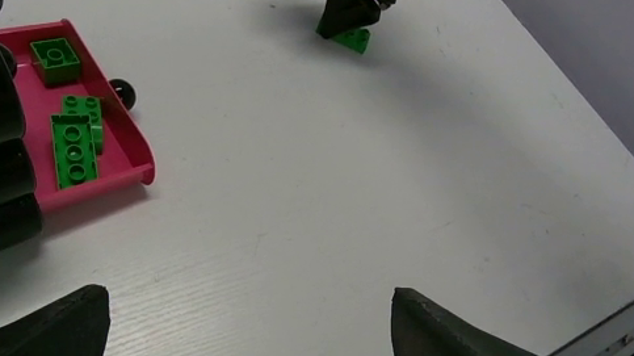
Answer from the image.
### Tell me the along-axis distance from the gripper's tips to the pink container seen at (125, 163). Answer in mm. Just the number.
251

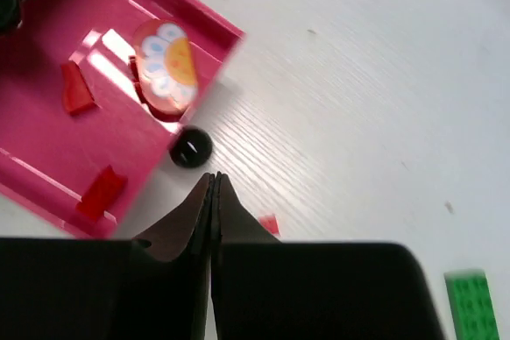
### Tell me the along-axis distance from the gripper's tips to the pink container seen at (14, 138). Answer in mm. Just the number.
70

